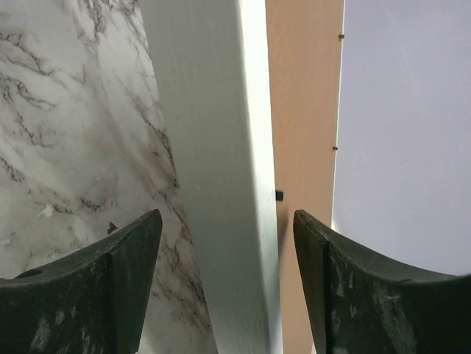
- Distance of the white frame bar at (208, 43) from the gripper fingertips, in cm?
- Roughly 9.5 cm
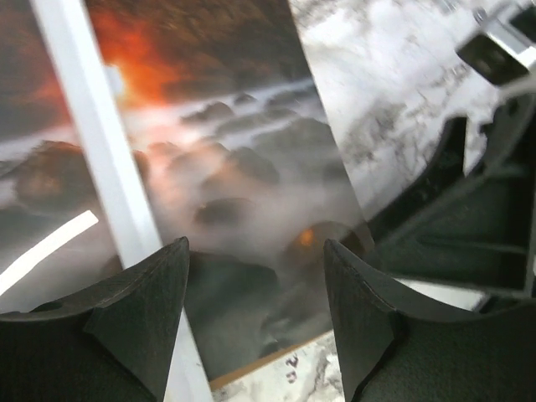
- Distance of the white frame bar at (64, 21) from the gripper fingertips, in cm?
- Roughly 19.0 cm
